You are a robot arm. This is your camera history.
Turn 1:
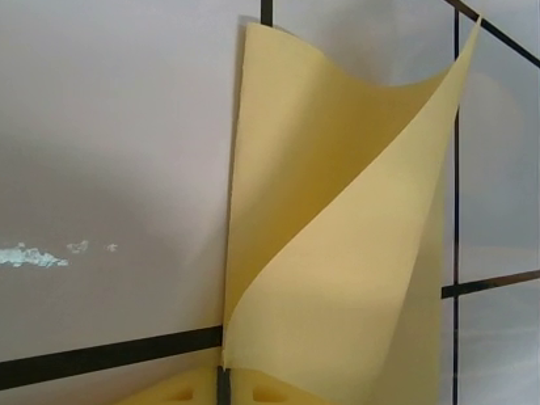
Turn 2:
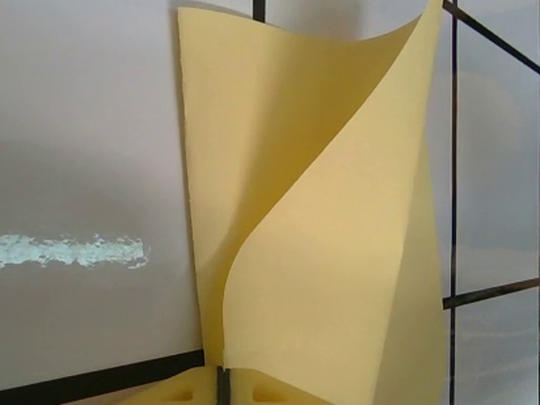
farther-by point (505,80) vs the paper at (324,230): 106 mm.
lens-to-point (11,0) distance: 70 mm.
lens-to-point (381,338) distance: 139 mm.
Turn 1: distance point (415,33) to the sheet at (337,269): 85 mm.
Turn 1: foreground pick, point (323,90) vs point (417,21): Point (323,90).
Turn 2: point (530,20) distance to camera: 250 mm.
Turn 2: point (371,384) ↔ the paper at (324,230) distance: 47 mm.
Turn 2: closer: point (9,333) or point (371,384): Point (9,333).
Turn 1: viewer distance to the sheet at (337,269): 122 mm.
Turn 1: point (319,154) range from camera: 123 mm.
